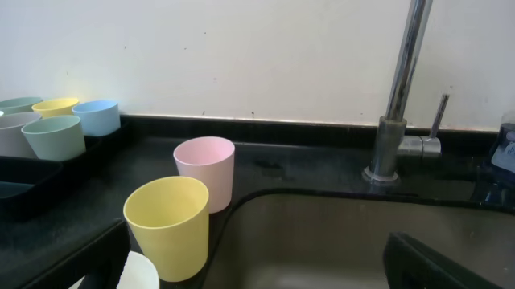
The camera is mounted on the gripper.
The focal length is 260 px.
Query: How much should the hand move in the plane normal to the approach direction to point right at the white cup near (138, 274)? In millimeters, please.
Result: 78 millimeters to the left, then 78 millimeters down
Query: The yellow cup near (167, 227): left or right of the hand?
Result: Left
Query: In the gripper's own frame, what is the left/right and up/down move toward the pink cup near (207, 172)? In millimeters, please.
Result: 61 millimeters to the left, then 96 millimeters down
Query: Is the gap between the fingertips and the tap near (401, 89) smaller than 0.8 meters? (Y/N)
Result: Y
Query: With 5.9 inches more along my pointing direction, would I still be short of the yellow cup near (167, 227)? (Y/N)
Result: N
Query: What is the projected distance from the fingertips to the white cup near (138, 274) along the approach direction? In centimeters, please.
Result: About 4.1 centimeters
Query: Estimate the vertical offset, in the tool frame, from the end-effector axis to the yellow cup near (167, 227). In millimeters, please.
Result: 84 millimeters down
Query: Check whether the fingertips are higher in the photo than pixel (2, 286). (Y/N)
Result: Y
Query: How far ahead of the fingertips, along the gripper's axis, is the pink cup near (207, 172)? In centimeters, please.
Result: About 18.7 centimeters
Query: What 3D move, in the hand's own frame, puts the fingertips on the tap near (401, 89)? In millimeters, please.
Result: 197 millimeters to the right, then 26 millimeters down, then 293 millimeters forward
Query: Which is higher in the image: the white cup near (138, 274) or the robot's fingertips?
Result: The robot's fingertips
